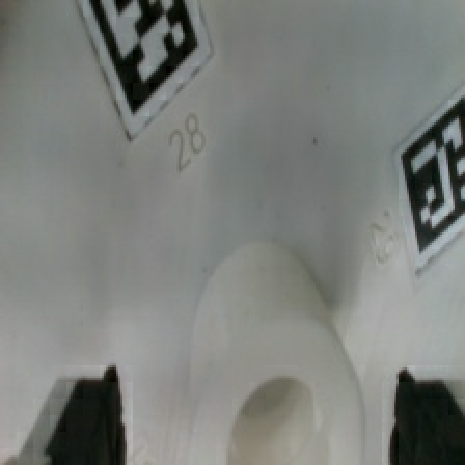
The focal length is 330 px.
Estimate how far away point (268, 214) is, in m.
0.094
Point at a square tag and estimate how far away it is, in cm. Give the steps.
Pixel: (148, 50)
Edge pixels: (105, 69), (206, 31)
Span in pixels = sqrt((206 - 105)^2 + (69 - 31)^2) = 108 px
True span ≈ 2.6 cm
Depth = focal length * true span / span in pixels = 330 * 2.6 / 108 = 7.9 cm
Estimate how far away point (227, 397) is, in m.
0.074
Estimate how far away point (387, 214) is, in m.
0.098
